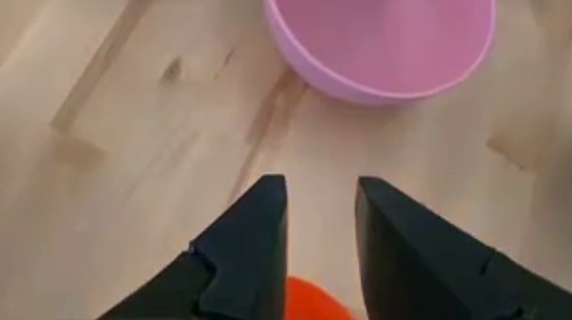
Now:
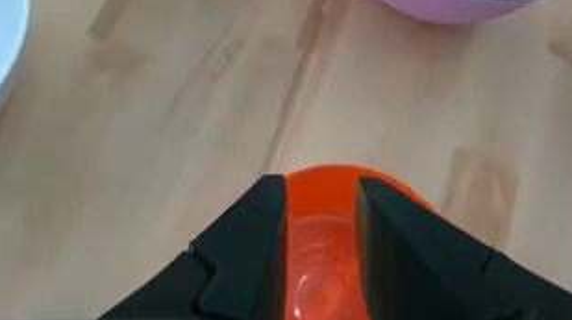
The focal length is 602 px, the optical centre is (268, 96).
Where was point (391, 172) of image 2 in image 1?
[327, 266]
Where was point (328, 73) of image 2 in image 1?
[275, 167]
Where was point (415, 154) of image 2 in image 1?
[351, 248]
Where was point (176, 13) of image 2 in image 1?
[136, 107]
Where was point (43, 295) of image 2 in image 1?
out of view
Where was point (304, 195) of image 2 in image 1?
hidden
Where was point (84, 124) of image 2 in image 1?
[42, 216]
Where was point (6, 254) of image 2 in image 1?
out of view
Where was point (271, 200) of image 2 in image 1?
on the gripper
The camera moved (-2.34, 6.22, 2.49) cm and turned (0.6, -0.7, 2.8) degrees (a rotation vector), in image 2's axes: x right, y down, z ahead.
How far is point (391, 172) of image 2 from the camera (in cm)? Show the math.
In image 1: (327, 266)
Lens distortion: small
With the camera's turn undone = (327, 266) rotated by (-0.6, 0.7, -2.8) degrees = (343, 270)
Disparity in y = 270 − 172 = 98 px
Pixels from centre = 270 − 96 = 174 px
Depth = (focal length × move down − pixels from centre × move ahead) / disparity = (602 × 6.22 − 174 × 2.49) / 98 = (3744.44 − 433.26) / 98 = 3311.18 / 98 = 33.8 cm
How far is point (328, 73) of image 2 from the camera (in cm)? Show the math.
In image 1: (275, 167)
Lens distortion: small
With the camera's turn undone = (275, 167) rotated by (-0.6, 0.7, -2.8) degrees = (286, 173)
Disparity in y = 173 − 73 = 100 px
Pixels from centre = 173 − 96 = 77 px
Depth = (focal length × move down − pixels from centre × move ahead) / disparity = (602 × 6.22 − 77 × 2.49) / 100 = (3744.44 − 191.73) / 100 = 3552.71 / 100 = 35.5 cm
